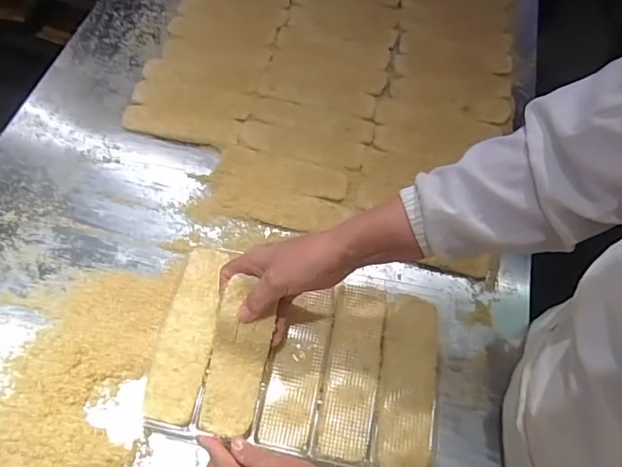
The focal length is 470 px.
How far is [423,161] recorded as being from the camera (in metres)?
0.704

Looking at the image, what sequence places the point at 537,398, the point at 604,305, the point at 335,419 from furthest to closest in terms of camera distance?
the point at 335,419 → the point at 537,398 → the point at 604,305

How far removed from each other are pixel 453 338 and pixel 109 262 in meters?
0.458

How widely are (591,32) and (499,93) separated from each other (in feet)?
1.933

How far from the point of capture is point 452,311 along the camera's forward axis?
0.610 meters

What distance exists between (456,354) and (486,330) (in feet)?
0.168

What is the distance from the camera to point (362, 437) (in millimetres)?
471

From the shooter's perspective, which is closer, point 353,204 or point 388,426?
point 388,426

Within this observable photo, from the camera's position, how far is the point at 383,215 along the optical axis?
42.6 cm

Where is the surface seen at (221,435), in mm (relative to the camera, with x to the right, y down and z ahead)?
(-89, 199, 457)

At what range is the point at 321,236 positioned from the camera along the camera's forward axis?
0.444 meters

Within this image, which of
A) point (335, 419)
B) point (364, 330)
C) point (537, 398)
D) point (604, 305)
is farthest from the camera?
point (364, 330)

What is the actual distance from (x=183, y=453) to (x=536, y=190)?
0.443m

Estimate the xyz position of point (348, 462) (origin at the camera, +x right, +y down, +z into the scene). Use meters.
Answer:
(0.037, 0.226, 0.461)

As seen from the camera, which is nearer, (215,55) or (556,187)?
(556,187)

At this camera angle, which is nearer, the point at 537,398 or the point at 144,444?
the point at 537,398

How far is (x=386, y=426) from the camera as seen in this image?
481mm

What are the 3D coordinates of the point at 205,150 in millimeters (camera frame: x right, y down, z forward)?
(-159, -125, 701)

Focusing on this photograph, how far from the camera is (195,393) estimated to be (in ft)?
1.562

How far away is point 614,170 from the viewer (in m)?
0.334

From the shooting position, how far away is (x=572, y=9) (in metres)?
1.107

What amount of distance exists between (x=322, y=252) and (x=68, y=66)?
610 mm

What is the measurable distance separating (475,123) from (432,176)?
38.8 centimetres
